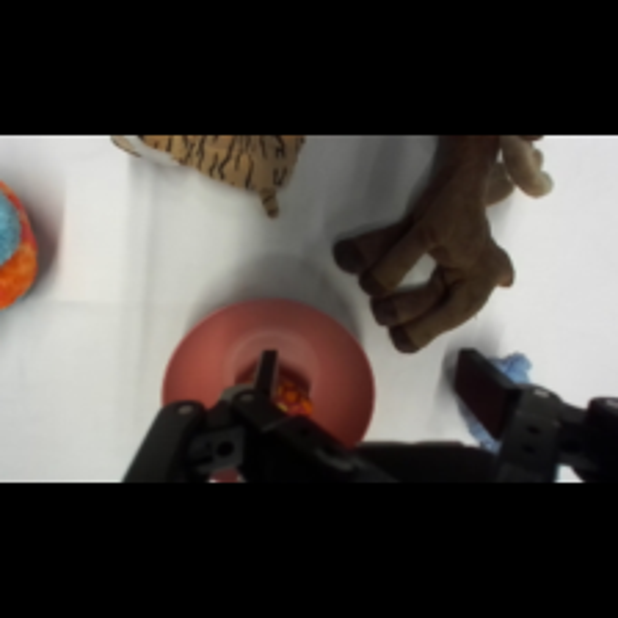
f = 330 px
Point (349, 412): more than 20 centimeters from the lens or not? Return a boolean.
True

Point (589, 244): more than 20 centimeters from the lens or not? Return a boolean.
True

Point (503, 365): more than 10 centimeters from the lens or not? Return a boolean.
True

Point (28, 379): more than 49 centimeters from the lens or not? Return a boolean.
False

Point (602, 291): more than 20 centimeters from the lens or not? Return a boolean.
True

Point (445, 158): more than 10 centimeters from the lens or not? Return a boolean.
True

